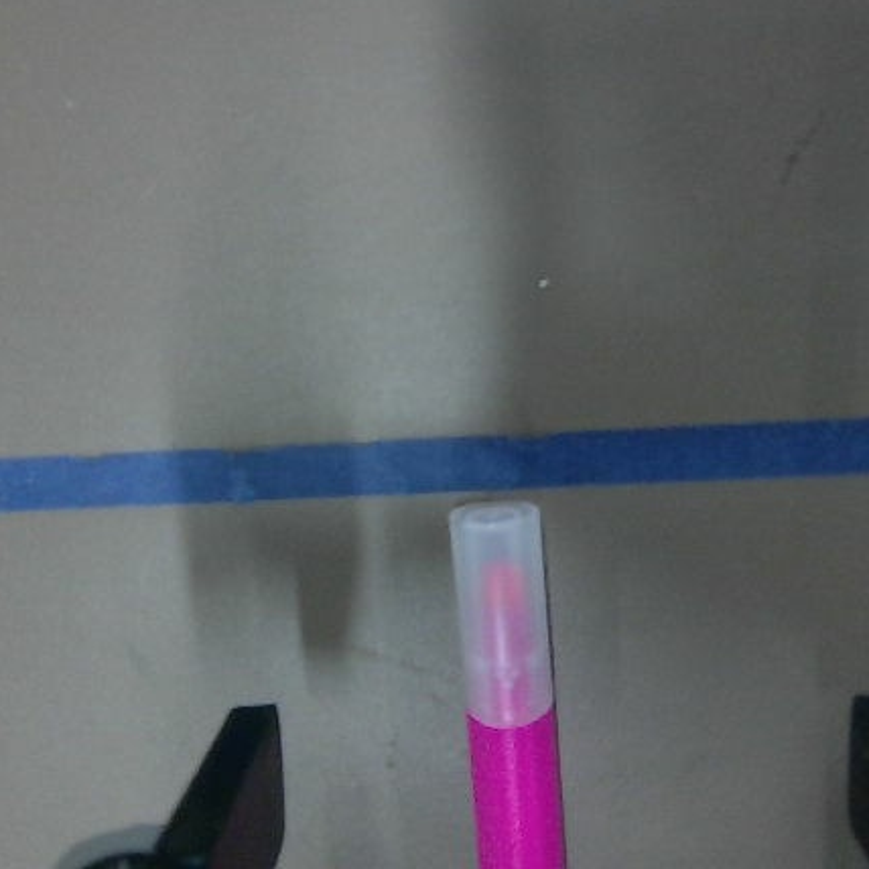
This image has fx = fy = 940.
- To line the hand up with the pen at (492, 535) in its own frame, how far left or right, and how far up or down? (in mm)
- Left: 11 millimeters, then up: 31 millimeters.
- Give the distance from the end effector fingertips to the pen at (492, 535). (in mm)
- 34 millimeters.
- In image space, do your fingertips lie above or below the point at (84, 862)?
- Above.
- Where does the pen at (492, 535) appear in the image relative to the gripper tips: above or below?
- Above.
